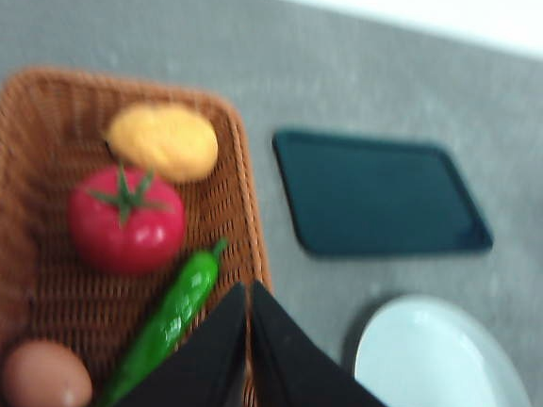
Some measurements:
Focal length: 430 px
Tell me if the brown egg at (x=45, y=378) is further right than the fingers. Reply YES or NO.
NO
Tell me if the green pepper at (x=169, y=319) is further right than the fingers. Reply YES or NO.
NO
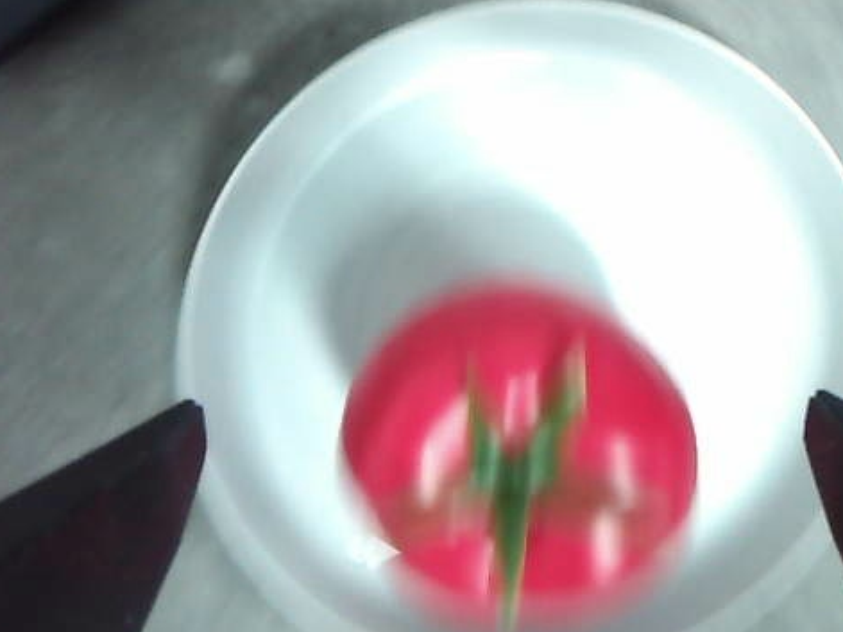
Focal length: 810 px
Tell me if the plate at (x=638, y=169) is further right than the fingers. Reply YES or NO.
YES
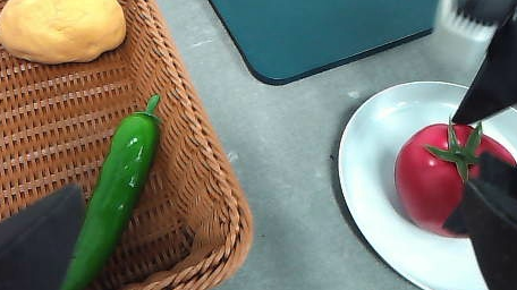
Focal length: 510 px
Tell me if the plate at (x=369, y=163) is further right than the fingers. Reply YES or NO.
YES
